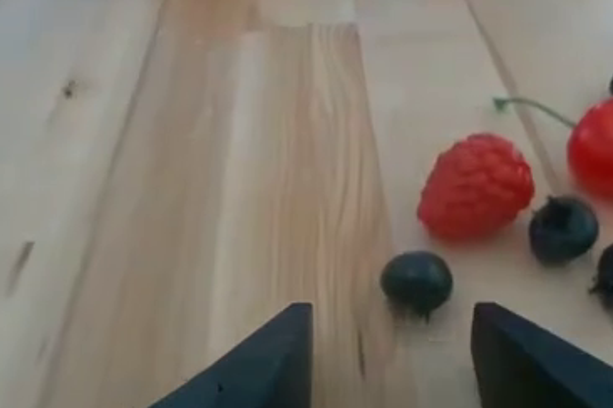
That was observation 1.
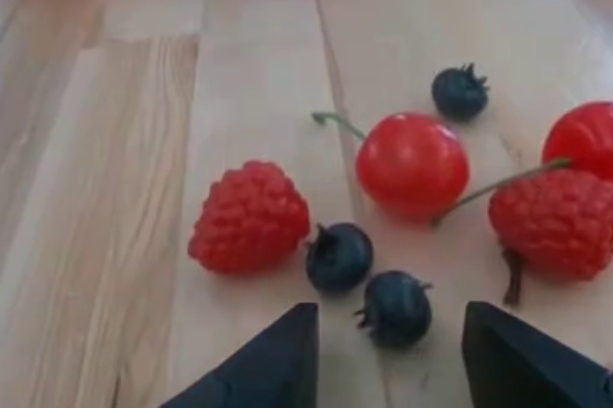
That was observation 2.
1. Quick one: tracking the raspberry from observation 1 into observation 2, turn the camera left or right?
left
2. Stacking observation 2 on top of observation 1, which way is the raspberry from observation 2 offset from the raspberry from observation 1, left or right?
left
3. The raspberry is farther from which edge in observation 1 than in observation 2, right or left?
left
